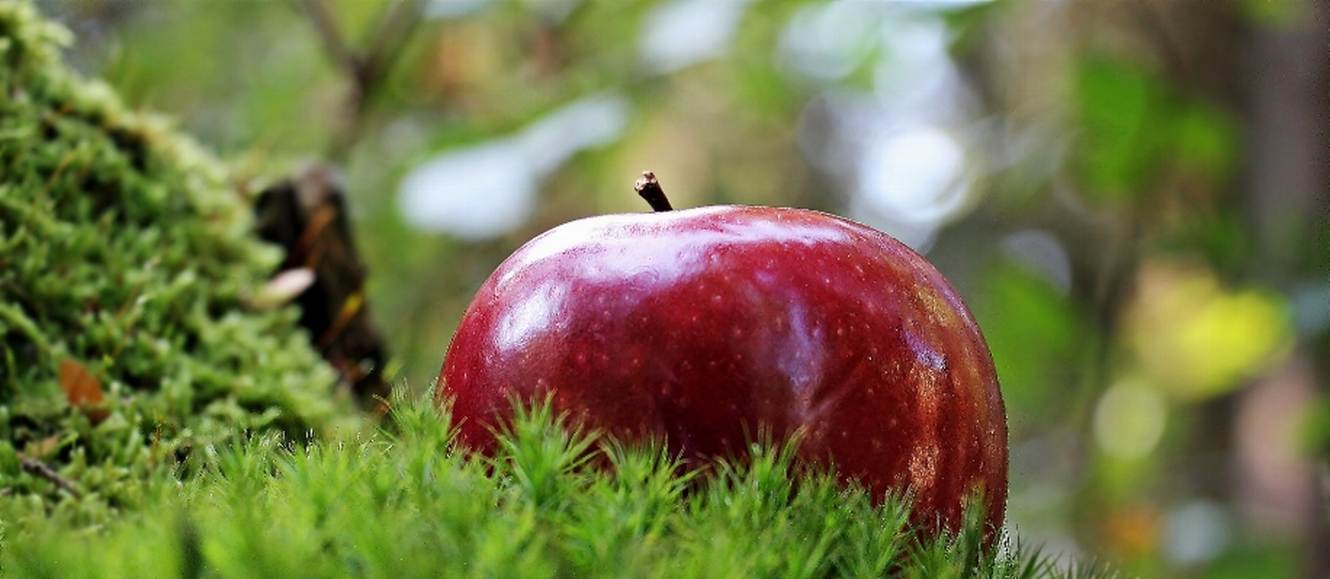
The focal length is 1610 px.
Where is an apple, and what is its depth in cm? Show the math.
Position in the image: (741, 347)
Edges: (471, 304), (998, 391)
Span in pixels = sqrt((998 - 471)**2 + (391 - 304)**2) = 534 px
Physical span ~ 7.6 cm
Depth = focal length * physical span / span in pixels = 1610 * 7.6 / 534 = 22.9 cm
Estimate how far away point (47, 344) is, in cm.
27.6
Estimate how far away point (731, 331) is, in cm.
22.3
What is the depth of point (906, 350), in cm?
23.0
